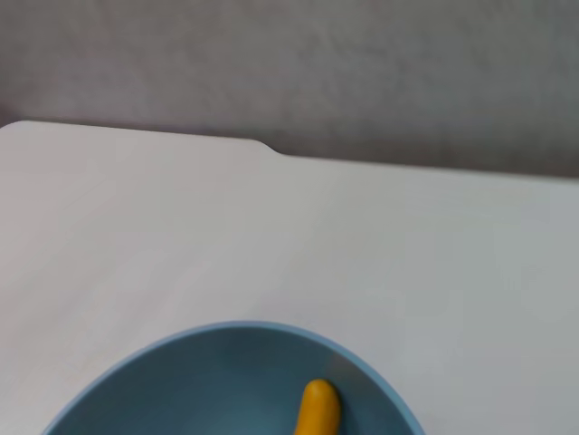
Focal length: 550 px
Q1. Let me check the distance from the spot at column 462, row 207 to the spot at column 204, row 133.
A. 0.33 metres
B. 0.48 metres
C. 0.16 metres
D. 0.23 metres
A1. A

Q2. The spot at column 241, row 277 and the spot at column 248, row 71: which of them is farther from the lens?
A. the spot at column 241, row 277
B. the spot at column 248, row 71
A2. B

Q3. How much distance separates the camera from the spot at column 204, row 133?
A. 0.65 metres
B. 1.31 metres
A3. A

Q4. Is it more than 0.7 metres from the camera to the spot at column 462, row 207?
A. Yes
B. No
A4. B

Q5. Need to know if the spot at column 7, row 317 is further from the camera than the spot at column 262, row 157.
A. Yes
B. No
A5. B

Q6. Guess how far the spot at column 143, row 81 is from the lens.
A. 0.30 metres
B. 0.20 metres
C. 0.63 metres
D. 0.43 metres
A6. C

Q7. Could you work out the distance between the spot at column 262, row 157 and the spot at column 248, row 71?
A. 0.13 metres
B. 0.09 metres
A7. B

